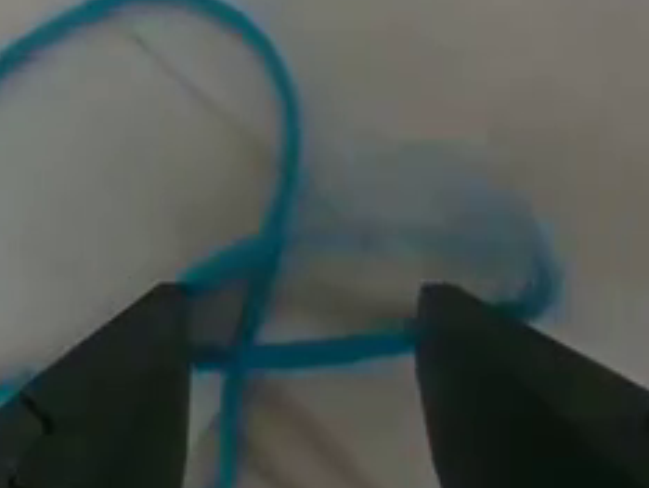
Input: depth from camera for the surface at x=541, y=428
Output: 8 cm
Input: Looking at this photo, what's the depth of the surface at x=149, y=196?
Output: 11 cm
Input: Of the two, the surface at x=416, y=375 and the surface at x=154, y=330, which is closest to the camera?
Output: the surface at x=154, y=330
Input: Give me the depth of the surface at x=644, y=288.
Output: 11 cm
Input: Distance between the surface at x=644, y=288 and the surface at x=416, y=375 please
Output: 3 cm
